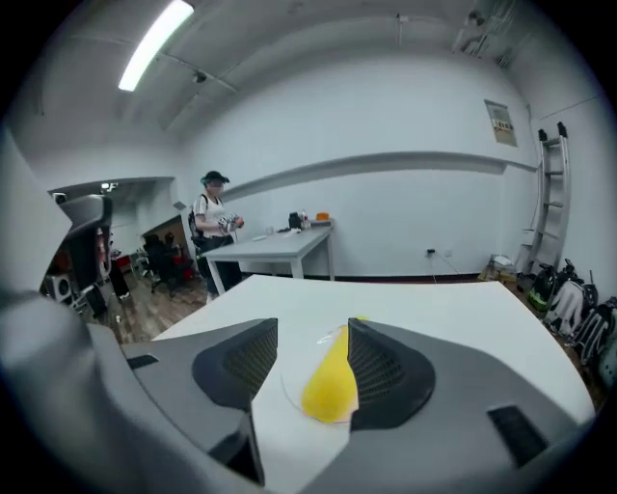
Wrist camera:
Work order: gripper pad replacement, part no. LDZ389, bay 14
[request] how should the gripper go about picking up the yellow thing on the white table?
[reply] Close the jaws gently around its middle and lift slowly so it doesn't slip or get squashed.
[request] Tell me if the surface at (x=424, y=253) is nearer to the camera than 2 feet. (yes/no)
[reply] no
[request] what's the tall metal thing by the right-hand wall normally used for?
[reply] climbing to reach high places
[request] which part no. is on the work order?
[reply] LDZ389
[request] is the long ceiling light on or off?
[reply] on
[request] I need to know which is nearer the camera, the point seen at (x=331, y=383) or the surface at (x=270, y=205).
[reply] The point seen at (x=331, y=383), it seems.
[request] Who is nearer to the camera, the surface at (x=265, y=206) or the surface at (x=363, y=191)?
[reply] The surface at (x=363, y=191), by the look of it.
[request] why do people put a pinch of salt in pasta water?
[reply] It seasons the pasta as it cooks.
